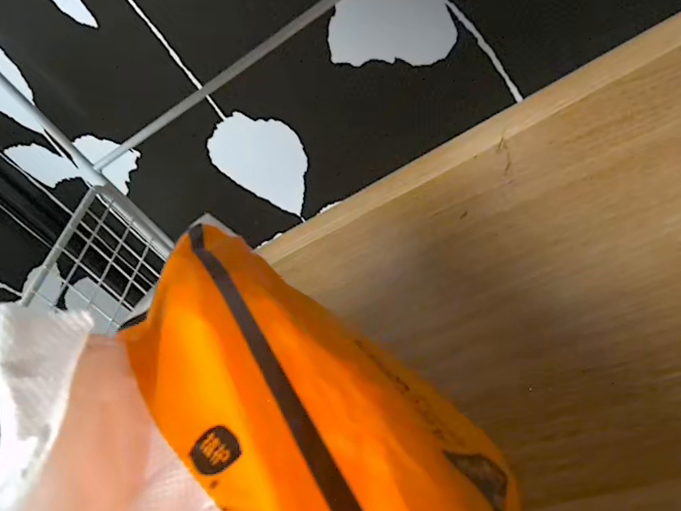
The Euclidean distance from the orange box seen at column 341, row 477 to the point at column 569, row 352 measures 10.8 centimeters.
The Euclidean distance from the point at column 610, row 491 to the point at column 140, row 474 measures 10.0 centimeters.
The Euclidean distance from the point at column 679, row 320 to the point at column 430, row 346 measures 8.1 centimeters.
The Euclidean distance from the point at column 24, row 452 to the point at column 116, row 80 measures 51.0 centimeters.
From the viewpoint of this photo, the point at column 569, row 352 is 18.2 centimeters away.
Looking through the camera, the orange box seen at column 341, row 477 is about 9.3 centimeters away.
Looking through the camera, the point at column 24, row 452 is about 12.3 centimeters away.
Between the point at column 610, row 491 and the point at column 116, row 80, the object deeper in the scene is the point at column 116, row 80.
